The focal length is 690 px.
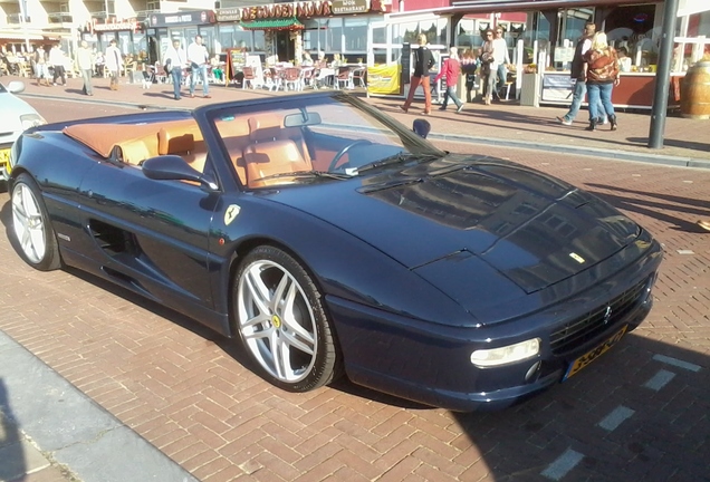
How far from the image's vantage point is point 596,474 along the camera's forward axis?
266cm

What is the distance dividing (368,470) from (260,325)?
101 centimetres

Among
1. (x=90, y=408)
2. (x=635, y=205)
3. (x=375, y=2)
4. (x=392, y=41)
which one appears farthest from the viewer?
(x=375, y=2)

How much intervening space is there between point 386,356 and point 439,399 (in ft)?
0.89

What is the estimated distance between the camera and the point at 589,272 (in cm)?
294

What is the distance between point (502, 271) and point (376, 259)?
0.52 meters

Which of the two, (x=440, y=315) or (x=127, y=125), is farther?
(x=127, y=125)

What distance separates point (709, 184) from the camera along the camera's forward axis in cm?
828

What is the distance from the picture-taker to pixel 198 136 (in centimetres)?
478

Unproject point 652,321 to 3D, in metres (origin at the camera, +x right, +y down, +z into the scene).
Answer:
(1.77, 0.48, 4.09)

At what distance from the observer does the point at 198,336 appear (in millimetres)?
4098

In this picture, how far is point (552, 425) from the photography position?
118 inches

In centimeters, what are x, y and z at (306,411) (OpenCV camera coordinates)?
(-23, 80, 322)

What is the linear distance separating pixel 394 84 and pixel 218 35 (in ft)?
57.8

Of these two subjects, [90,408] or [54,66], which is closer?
[90,408]

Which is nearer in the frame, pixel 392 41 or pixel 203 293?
pixel 203 293

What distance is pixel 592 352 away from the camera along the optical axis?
2912mm

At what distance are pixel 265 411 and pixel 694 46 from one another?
16869 mm

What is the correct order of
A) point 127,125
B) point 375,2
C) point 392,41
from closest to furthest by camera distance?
point 127,125 → point 392,41 → point 375,2

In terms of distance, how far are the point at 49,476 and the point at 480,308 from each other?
185 centimetres

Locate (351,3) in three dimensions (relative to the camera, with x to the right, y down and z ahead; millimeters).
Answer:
(-158, -9613, 27797)

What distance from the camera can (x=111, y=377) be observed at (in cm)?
361

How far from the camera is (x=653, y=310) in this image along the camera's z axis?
14.0ft
